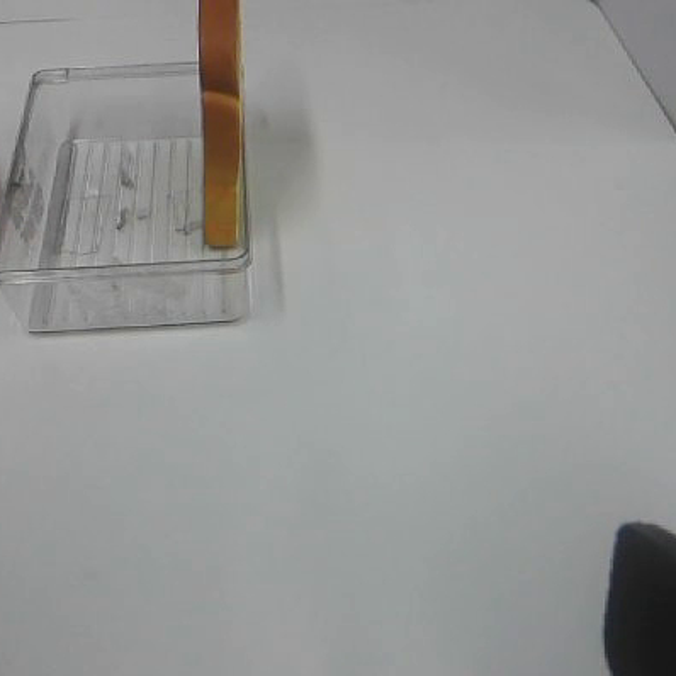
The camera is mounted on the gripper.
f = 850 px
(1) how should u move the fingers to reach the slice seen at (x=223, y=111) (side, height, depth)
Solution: 1.8 centimetres left; 4.5 centimetres up; 34.3 centimetres forward
